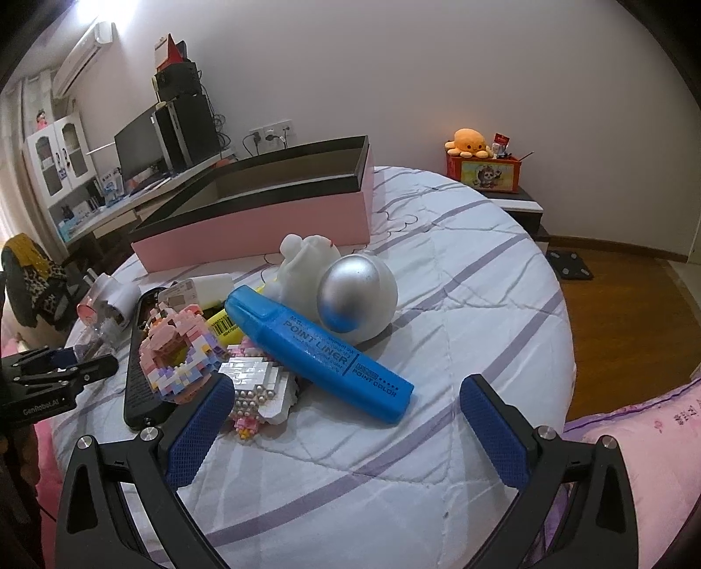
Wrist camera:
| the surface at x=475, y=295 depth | 15.6cm |
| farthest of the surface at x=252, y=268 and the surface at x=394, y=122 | the surface at x=394, y=122 |
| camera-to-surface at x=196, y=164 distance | 102.6cm |
